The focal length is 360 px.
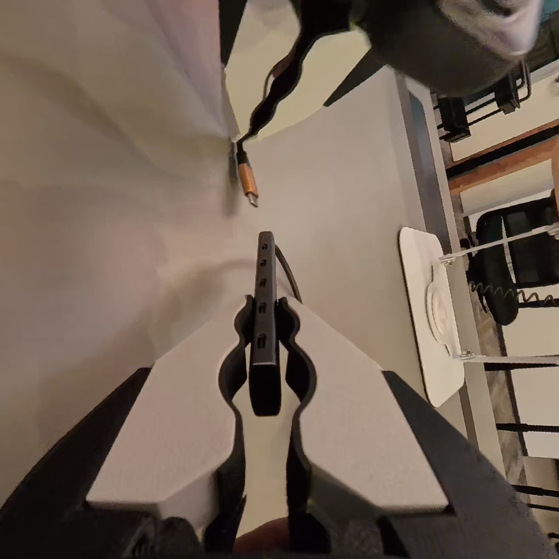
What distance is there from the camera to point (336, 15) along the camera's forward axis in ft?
0.622

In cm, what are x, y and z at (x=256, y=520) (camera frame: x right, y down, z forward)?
(-1.3, 14.0, 18.8)

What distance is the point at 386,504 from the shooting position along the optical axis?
5.9 cm

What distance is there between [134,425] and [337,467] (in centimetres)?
4.4

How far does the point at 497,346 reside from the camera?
4.095 meters

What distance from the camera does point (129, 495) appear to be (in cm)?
5.8

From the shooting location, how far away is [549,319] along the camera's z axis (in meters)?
3.750

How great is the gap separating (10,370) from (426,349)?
428mm

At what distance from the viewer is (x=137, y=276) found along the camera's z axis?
0.174m

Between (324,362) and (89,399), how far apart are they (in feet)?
0.348

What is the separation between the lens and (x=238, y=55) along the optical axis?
0.193 m

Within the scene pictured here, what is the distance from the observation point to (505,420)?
150.41 inches

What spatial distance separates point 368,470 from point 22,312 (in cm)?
13.6

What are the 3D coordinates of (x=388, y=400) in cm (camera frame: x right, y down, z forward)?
(2.6, 2.9, 8.3)

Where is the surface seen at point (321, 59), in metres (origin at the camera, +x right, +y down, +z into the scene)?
(0.020, -0.106, 0.199)

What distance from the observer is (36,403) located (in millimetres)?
127

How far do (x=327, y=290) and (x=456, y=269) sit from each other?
1.390 ft

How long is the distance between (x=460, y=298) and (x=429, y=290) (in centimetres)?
17.8
